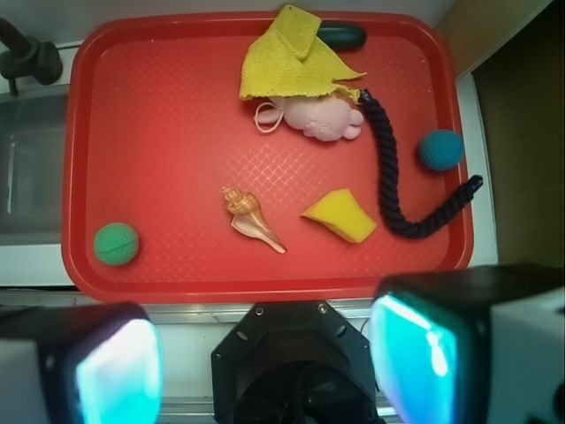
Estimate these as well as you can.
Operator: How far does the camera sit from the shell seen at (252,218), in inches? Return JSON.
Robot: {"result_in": 10.7}
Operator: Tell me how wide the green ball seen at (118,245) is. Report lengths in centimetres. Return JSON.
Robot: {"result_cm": 3.8}
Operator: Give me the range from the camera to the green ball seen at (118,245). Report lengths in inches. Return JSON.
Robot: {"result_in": 10.3}
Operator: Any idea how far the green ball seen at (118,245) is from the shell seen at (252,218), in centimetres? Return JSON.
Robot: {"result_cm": 12.4}
